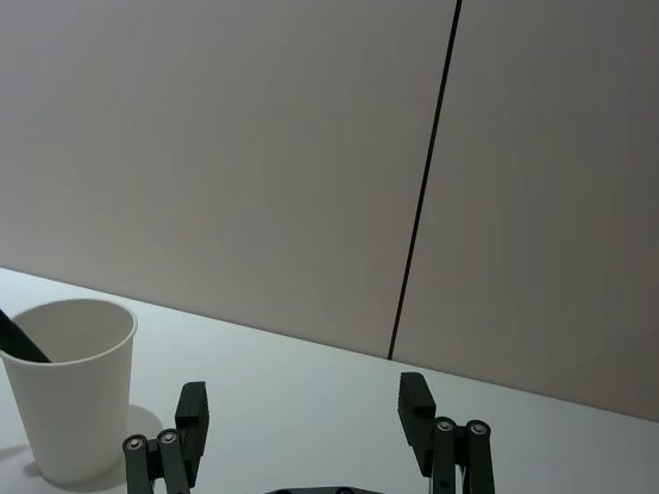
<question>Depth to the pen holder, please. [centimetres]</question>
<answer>28.6</answer>
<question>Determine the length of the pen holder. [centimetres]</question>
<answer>12.9</answer>
